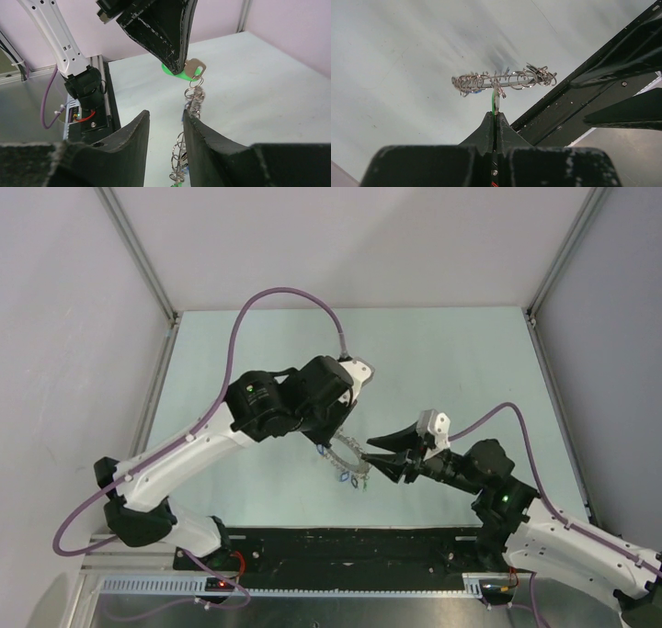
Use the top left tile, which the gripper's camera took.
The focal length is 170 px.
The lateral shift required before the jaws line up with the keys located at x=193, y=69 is 3.1 centimetres to the right.
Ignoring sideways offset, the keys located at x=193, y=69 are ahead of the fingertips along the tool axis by 5.9 centimetres.
